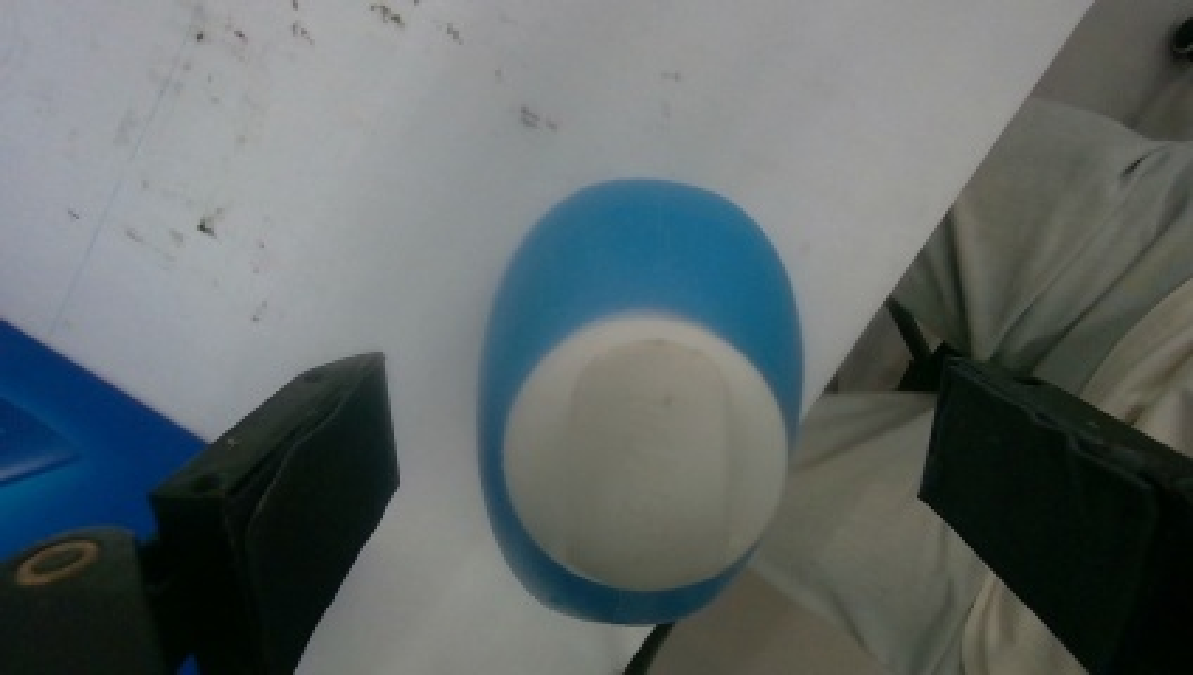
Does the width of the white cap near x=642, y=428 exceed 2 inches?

no

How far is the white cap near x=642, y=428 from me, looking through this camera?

The white cap near x=642, y=428 sits about 6.7 centimetres away.

